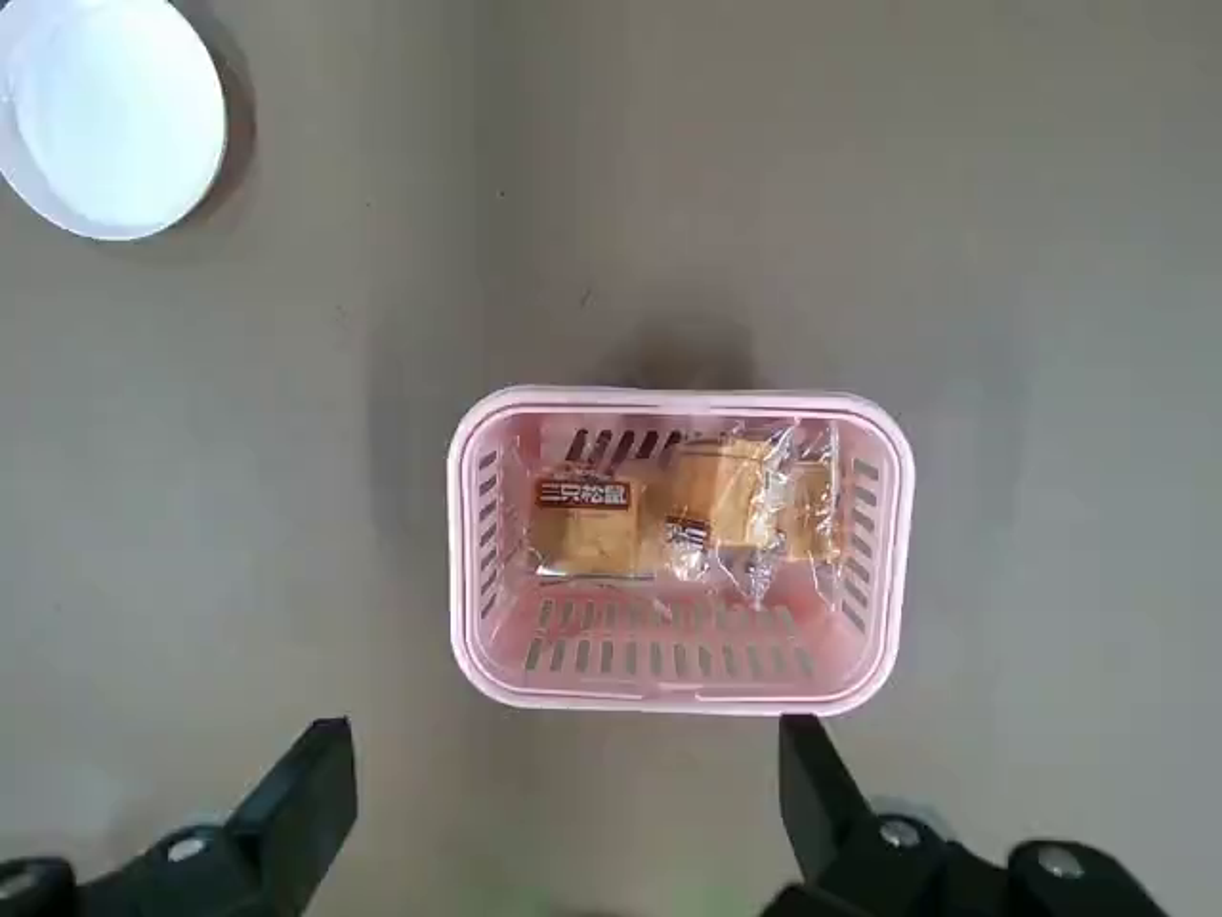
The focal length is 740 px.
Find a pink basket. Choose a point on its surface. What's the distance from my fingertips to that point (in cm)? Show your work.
Where the fingertips would meet: at (572, 721), depth ≈ 15.6 cm
Pink basket: at (579, 644), depth ≈ 52.3 cm
Ahead = object depth − fingertip depth = 52.3 − 15.6 = 36.7 cm
Right of the fingertips ≈ -1.5 cm
Down from the fingertips ≈ 7.5 cm
Straight-line distance = √(ahead² + right² + down²) = √(36.7² + (-1.5)² + 7.5²) = 37.5 cm
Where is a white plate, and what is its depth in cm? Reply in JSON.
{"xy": [111, 100], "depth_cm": 55.1}
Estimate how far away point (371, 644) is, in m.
0.626
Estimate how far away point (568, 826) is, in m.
0.647
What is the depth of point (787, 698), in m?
0.465
